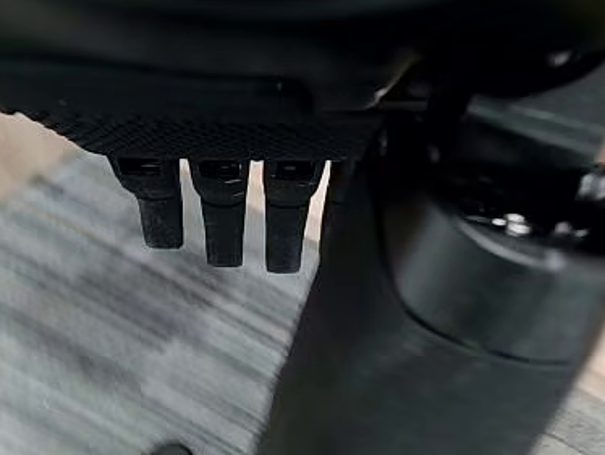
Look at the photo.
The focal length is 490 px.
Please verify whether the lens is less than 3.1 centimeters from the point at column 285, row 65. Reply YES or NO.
NO.

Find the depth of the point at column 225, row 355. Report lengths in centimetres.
Around 64.3 centimeters.

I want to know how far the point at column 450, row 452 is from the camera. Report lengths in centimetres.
Around 6.9 centimeters.

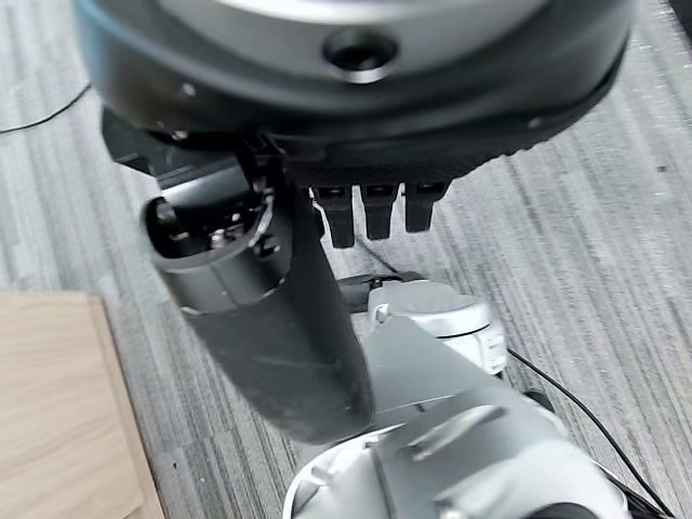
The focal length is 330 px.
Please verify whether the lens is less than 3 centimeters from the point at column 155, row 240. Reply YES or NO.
NO.

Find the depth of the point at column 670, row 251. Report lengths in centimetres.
Around 55.8 centimeters.

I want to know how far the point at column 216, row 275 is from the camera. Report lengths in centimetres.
Around 6.4 centimeters.

